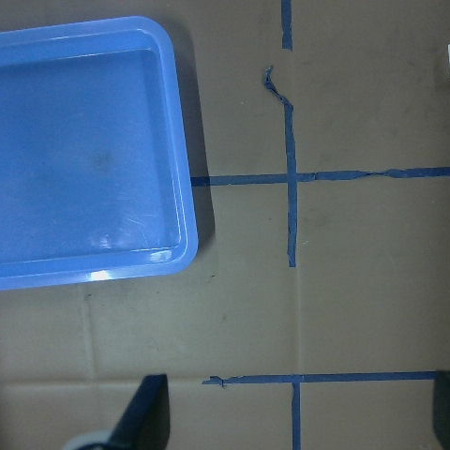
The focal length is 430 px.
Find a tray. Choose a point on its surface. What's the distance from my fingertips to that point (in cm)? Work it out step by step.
Where the fingertips would meet: at (299, 385), depth ≈ 16.0 cm
Tray: at (78, 185), depth ≈ 48.6 cm
Ahead = object depth - fingertip depth = 48.6 - 16.0 = 32.6 cm
Right of the fingertips ≈ -22.6 cm
Down from the fingertips ≈ -10.1 cm
Distance = sqrt(ahead^2 + right^2 + down^2) = sqrt(32.6^2 + (-22.6)^2 + (-10.1)^2) = 40.9 cm
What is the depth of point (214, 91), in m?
0.46
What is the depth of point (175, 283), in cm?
50.1
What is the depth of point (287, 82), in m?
0.46
